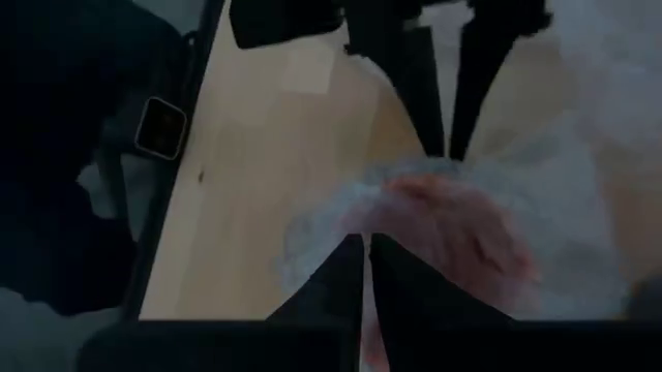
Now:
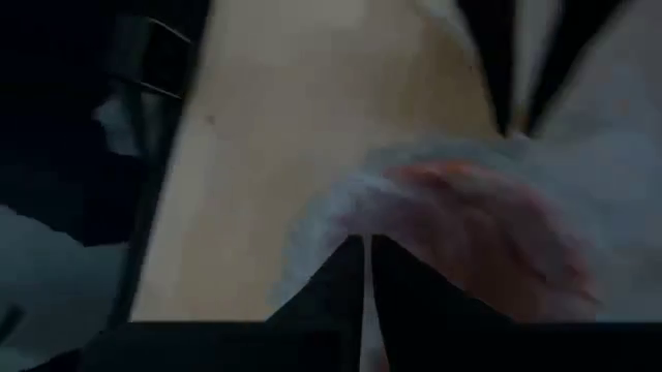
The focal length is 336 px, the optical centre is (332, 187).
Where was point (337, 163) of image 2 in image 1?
[317, 204]
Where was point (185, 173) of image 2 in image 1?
[181, 224]
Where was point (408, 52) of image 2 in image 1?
[366, 108]
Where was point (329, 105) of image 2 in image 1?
[305, 156]
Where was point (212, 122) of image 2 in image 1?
[204, 178]
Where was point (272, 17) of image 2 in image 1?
[252, 87]
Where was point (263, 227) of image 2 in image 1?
[255, 267]
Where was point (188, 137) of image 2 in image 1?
[183, 193]
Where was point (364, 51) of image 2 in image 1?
[331, 109]
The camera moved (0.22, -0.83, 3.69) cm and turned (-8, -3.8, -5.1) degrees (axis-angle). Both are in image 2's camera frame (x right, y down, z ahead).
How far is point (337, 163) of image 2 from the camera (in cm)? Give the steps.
In image 1: (317, 204)
Lens distortion: small
Corrected for the turn = (317, 204) rotated by (8, 3.8, 5.1) degrees = (340, 157)
Shift in y = 157 − 163 = -6 px, too small to triangulate
Estimated depth ≈ 22.6 cm
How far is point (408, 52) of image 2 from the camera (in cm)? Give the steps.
In image 1: (366, 108)
Lens distortion: small
Corrected for the turn = (366, 108) rotated by (8, 3.8, 5.1) degrees = (400, 60)
Shift in x = 400 − 408 = -8 px, too small to triangulate
Estimated depth ≈ 22.0 cm
